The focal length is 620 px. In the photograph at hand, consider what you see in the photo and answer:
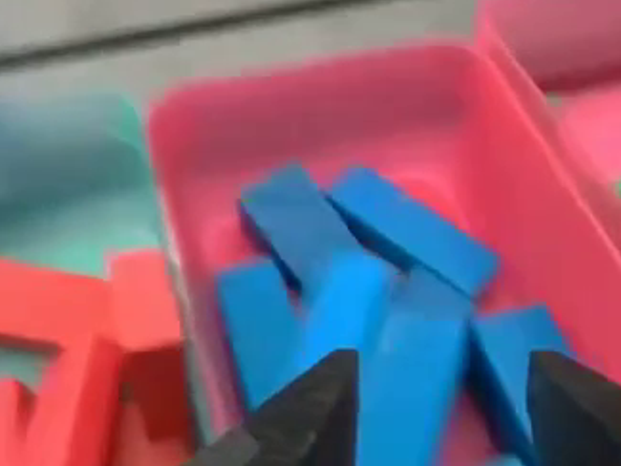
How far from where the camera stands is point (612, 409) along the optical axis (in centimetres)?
7.4

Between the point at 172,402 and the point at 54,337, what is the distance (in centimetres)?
6.7

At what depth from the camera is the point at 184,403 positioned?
184 mm

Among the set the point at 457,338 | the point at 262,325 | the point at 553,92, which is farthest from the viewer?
the point at 553,92

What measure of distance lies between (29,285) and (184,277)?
0.086 metres

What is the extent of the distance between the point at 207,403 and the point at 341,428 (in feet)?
0.278

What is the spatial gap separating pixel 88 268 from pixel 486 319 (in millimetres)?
161

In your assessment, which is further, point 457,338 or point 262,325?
point 262,325

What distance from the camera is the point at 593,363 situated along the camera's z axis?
0.645ft

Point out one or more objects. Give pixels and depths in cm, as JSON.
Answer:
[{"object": "blue blocks", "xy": [375, 312], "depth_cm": 20.6}]

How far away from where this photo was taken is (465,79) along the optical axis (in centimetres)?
24.7

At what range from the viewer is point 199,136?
24.2cm

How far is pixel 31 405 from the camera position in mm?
218

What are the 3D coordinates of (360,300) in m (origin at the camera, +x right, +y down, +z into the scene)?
(0.017, 0.022, 0.202)

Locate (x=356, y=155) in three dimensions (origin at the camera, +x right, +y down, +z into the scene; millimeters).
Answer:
(21, -34, 278)

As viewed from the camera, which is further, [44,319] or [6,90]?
[6,90]

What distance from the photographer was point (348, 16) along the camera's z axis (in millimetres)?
368

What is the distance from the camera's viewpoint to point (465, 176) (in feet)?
0.876
